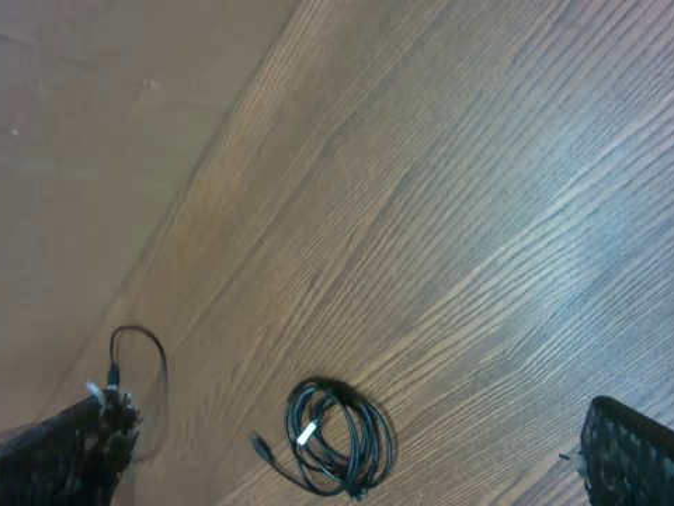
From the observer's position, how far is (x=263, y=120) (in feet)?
1.916

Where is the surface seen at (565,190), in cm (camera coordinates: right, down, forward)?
(19.6, -5.4, 37.9)

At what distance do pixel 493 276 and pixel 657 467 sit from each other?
1.180ft

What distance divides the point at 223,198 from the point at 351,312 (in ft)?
0.820

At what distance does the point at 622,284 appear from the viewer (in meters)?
0.354

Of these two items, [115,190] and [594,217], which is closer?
[594,217]

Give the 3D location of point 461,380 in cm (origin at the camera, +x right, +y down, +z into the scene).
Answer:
(12.1, 12.3, 43.6)

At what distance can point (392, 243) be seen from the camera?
478 millimetres

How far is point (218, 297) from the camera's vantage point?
0.639 meters

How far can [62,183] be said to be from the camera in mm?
571

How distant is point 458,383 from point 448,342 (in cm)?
4.0

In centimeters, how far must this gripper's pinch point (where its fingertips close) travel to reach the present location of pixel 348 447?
45.9

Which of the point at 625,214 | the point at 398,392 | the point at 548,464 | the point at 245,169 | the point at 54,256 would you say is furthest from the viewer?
the point at 54,256

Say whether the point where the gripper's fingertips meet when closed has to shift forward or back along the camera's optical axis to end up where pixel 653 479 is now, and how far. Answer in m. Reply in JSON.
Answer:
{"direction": "back", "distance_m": 0.024}

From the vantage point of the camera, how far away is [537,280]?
393mm

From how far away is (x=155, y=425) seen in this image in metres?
0.730

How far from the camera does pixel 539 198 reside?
0.390 metres

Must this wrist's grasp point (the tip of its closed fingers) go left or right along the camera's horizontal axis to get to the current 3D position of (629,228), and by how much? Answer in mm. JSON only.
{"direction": "right", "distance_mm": 230}

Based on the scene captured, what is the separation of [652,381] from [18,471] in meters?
0.409

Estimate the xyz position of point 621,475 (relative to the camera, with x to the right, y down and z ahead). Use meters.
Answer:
(0.052, 0.041, 0.079)

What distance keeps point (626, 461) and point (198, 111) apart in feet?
1.996

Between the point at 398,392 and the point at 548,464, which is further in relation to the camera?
the point at 398,392

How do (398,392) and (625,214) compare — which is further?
(398,392)

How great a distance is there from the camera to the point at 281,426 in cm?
57.4

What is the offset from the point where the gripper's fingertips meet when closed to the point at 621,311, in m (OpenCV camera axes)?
(0.226, 0.013, 0.260)

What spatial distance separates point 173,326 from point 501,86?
1.830ft

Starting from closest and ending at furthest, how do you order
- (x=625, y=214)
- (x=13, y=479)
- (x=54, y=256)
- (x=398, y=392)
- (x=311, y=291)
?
(x=13, y=479), (x=625, y=214), (x=398, y=392), (x=311, y=291), (x=54, y=256)
